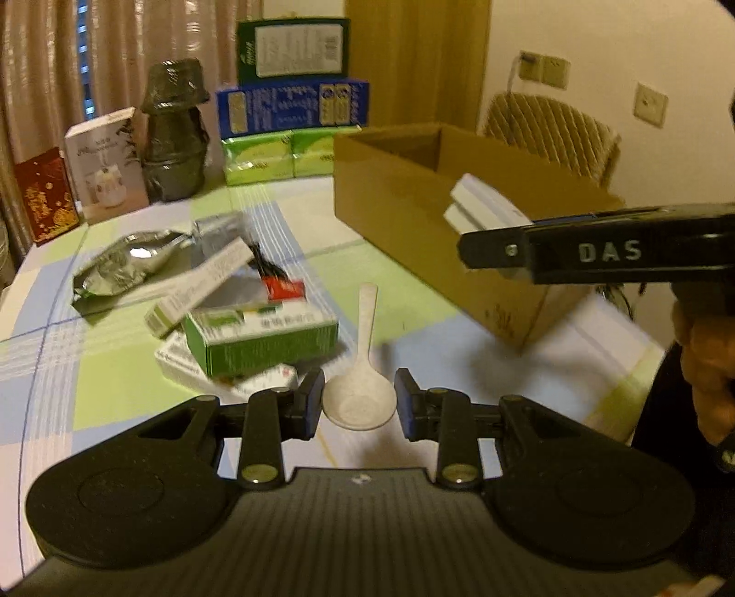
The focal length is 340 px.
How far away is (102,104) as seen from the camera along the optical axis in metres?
0.971

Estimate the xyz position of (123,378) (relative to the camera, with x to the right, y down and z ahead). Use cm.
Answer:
(-22.3, 8.1, 25.9)

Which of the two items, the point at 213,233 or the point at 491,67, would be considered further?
the point at 491,67

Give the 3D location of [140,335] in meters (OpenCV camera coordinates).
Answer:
(-0.230, 0.046, 0.304)

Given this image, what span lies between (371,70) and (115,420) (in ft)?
2.882

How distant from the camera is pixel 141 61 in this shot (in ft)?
3.156

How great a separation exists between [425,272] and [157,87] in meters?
0.509

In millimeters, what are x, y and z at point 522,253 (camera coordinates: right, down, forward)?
(66, -16, 129)

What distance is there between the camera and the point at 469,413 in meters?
0.086

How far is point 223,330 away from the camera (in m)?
0.227

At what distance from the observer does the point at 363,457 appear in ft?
0.732

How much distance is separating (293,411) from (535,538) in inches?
3.13

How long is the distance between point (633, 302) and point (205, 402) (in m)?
0.940

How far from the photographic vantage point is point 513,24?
0.714 m

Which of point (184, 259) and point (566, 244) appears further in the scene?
point (184, 259)

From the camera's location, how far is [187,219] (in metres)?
0.497

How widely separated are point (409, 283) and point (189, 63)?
0.502 meters

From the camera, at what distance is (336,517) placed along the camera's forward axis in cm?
4.9

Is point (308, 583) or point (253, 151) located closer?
point (308, 583)

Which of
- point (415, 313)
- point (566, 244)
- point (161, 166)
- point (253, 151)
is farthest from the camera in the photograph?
point (253, 151)

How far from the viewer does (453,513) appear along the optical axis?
4.9 centimetres

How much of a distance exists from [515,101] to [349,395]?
0.979m

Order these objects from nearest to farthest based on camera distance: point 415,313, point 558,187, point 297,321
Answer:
point 297,321
point 415,313
point 558,187
